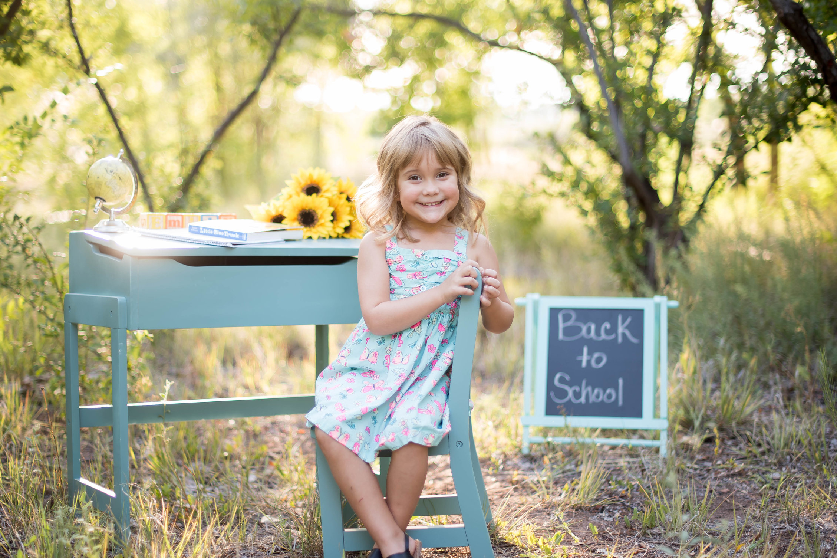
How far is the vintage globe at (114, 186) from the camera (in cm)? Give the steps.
Opposite edges: (108, 155), (122, 232)
Real size ≈ 25.9 cm
Size in the image = √((122 - 108)² + (232 - 155)²) = 78 px
Focal length ≈ 680 px
Distance from the camera = focal length × real size / size in the image = 680 × 25.9 / 78 = 225.8 cm
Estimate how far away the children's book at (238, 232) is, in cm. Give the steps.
Opposite edges: (189, 231), (303, 231)
Real size ≈ 35.0 cm
Size in the image = 303 - 189 = 114 px
Distance from the camera = focal length × real size / size in the image = 680 × 35.0 / 114 = 208.8 cm
